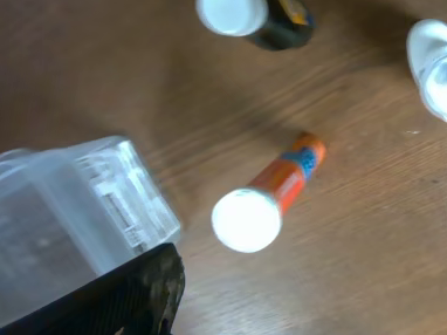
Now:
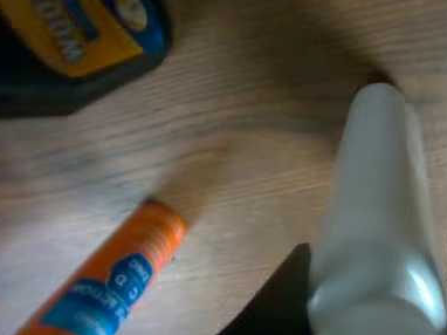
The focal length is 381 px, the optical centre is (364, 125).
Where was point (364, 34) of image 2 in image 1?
[408, 1]
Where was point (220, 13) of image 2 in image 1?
[334, 9]
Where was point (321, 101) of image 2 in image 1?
[392, 44]
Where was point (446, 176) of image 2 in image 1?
out of view
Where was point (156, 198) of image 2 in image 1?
[306, 131]
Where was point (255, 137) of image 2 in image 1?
[360, 75]
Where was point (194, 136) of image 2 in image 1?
[326, 83]
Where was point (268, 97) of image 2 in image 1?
[364, 49]
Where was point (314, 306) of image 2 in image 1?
moved
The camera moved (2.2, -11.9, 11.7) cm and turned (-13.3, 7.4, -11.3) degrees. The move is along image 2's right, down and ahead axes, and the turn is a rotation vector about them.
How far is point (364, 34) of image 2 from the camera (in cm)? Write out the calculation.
Same point in image 1: (408, 1)
Lens distortion: small
With the camera's turn undone = (408, 1) rotated by (13.3, -7.4, 11.3) degrees = (396, -97)
Parallax in y = -97 - 34 = -131 px
Pixels from centre = -97 - 125 = -222 px
Depth = (focal length * move down - pixels from centre * move ahead) / parallax = (381 * (-11.9) - (-222) * 11.7) / (-131) = (-4533.9 - (-2597.4)) / (-131) = -1936.5 / (-131) = 14.8 cm
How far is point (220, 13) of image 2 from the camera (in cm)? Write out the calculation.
Same point in image 1: (334, 9)
Lens distortion: small
With the camera's turn undone = (334, 9) rotated by (13.3, -7.4, 11.3) degrees = (314, -109)
Parallax in y = -109 - 13 = -122 px
Pixels from centre = -109 - 125 = -234 px
Depth = (focal length * move down - pixels from centre * move ahead) / parallax = (381 * (-11.9) - (-234) * 11.7) / (-122) = (-4533.9 - (-2737.8)) / (-122) = -1796.1 / (-122) = 14.7 cm
